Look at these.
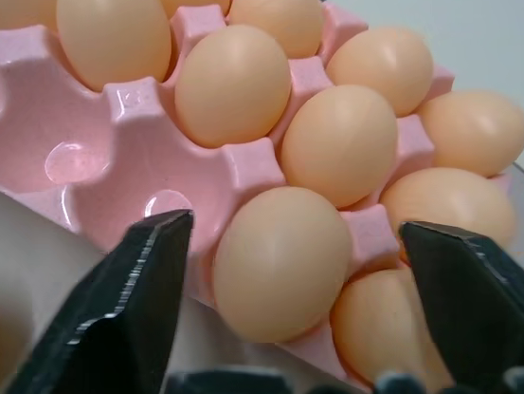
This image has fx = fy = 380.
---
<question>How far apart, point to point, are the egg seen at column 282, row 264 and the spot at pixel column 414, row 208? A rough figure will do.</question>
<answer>2 inches</answer>
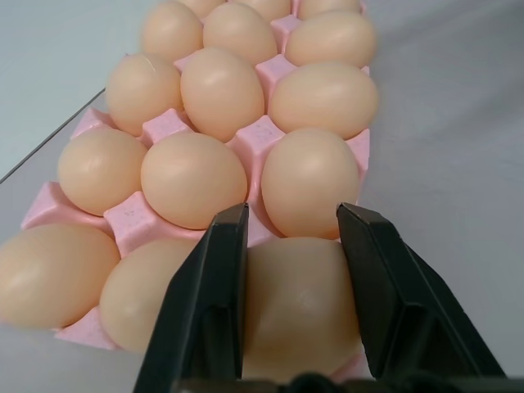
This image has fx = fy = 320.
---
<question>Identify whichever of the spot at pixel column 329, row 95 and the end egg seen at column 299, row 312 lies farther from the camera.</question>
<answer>the spot at pixel column 329, row 95</answer>
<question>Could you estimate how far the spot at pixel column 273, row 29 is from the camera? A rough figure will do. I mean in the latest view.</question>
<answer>7 inches</answer>
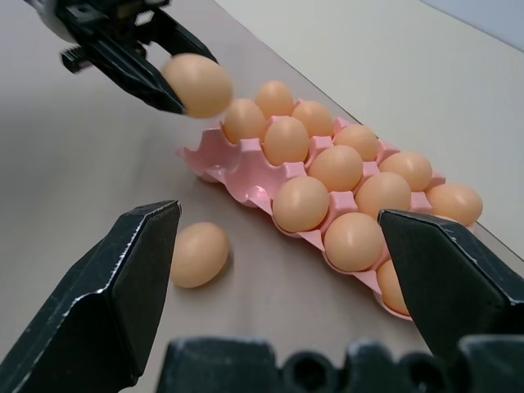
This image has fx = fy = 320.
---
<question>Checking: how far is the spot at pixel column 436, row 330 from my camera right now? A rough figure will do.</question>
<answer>3 inches</answer>
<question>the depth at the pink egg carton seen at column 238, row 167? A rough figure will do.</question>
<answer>11 inches</answer>
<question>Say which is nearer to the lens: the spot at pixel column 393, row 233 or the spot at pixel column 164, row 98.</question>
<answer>the spot at pixel column 393, row 233</answer>
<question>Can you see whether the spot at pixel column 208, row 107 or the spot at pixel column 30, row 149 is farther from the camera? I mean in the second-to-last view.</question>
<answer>the spot at pixel column 30, row 149</answer>
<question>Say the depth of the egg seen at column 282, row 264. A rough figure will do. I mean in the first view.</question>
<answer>4 inches</answer>
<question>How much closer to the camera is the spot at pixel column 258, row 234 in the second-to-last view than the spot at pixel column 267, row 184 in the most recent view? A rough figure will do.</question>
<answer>6 inches</answer>
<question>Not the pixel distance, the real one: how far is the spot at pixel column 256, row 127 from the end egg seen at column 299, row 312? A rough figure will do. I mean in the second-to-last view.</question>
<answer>3 inches</answer>
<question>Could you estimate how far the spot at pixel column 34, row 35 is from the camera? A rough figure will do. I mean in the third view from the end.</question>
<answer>5 inches</answer>
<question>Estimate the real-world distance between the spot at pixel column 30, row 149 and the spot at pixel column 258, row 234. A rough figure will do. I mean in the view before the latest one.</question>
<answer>7 inches</answer>
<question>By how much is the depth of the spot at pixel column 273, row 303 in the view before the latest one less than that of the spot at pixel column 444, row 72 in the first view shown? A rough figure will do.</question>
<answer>3 inches</answer>
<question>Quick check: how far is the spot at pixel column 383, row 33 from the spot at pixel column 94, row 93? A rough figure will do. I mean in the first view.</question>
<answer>4 inches</answer>
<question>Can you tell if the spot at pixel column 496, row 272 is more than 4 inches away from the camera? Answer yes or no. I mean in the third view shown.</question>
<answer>no</answer>
